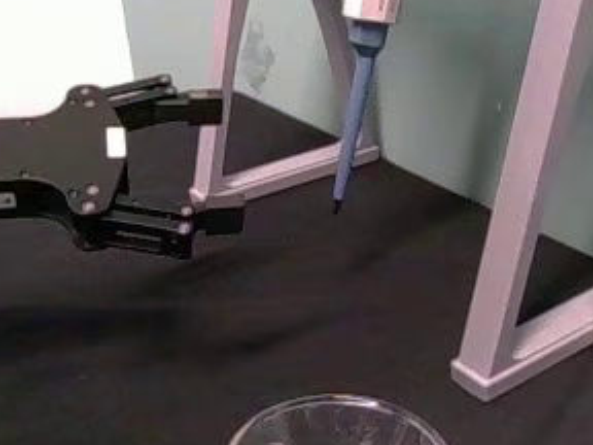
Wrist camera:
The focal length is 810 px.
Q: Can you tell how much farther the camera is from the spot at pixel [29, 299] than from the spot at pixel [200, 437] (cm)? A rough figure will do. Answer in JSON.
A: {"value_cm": 12}
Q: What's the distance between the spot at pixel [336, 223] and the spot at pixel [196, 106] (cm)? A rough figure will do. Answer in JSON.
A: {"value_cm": 19}
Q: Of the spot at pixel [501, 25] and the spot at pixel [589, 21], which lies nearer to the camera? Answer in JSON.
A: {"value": "spot at pixel [589, 21]"}
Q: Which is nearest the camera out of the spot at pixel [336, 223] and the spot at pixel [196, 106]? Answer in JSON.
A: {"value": "spot at pixel [196, 106]"}
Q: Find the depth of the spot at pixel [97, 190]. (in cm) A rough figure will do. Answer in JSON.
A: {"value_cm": 35}
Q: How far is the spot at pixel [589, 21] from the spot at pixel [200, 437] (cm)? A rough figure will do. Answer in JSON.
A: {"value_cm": 25}
